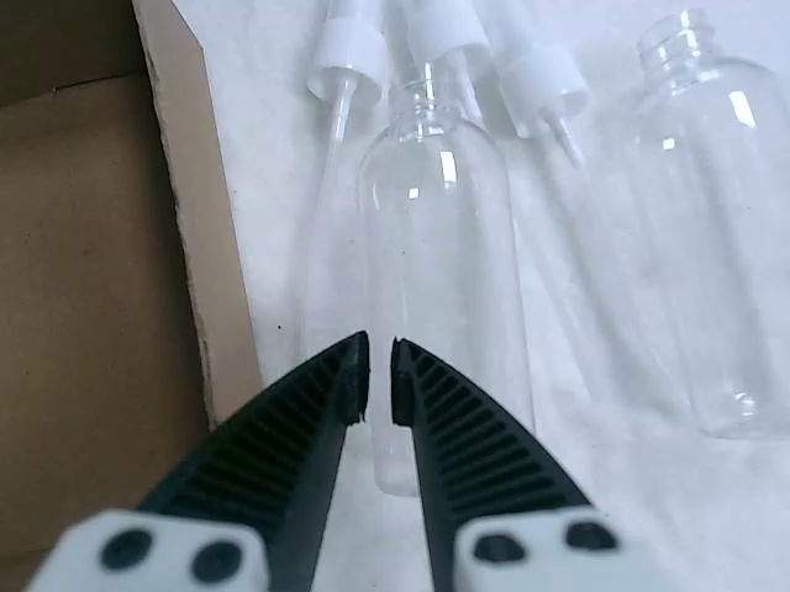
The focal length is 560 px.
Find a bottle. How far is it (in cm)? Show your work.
Pixel: (432, 185)
Opposite edges: (368, 284), (518, 271)
Size in pixels = sqrt((518 - 368)^2 + (284 - 271)^2) = 151 px
Actual size: about 4.8 cm
Distance from the camera = focal length * actual size / size in pixels = 560 * 4.8 / 151 = 17.8 cm
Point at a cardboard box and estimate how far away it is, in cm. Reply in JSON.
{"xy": [108, 369], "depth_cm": 18.0}
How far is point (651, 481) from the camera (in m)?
0.164
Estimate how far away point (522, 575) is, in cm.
7.0
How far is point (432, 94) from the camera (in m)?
0.182
